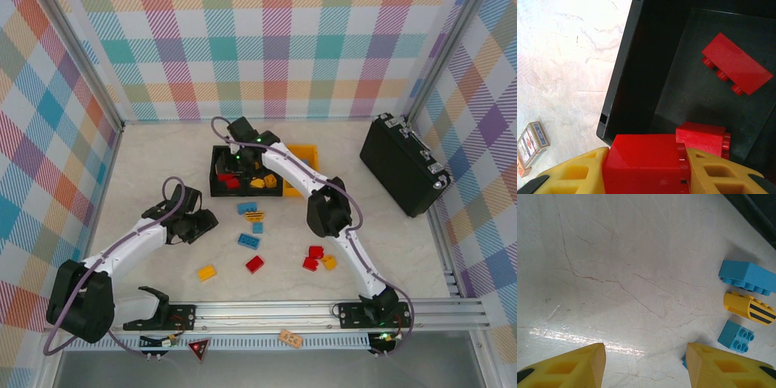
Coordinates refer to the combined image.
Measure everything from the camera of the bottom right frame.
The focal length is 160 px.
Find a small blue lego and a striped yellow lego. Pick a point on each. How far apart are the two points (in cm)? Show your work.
Small blue lego: at (735, 335), depth: about 19.0 cm
Striped yellow lego: at (749, 308), depth: about 16.6 cm
Difference in the image plane: about 3.5 cm
Depth difference = 19.0 - 16.6 = 2.4 cm
Straight-line distance = sqrt(difference in the image plane^2 + depth difference^2) = sqrt(3.5^2 + 2.4^2) = 4.2 cm
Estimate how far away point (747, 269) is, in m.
0.152
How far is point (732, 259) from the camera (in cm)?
18.4
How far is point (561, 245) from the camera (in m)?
0.114
